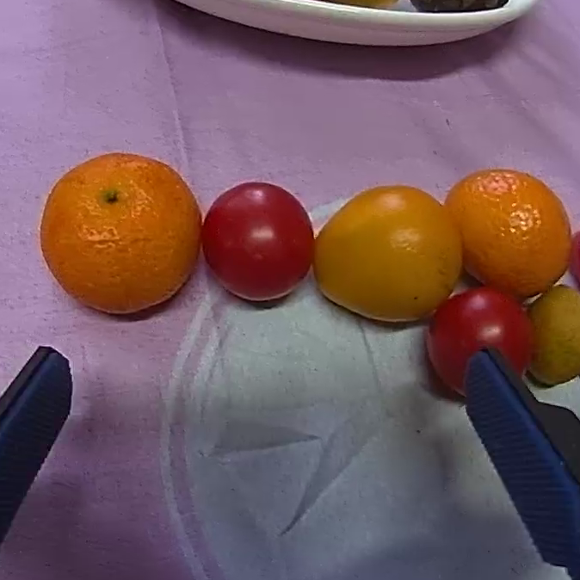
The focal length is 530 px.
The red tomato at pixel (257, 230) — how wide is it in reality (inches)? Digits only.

1.2

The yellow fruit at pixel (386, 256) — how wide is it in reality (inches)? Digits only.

1.5

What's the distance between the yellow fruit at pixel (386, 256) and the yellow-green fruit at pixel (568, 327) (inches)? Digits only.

2.3

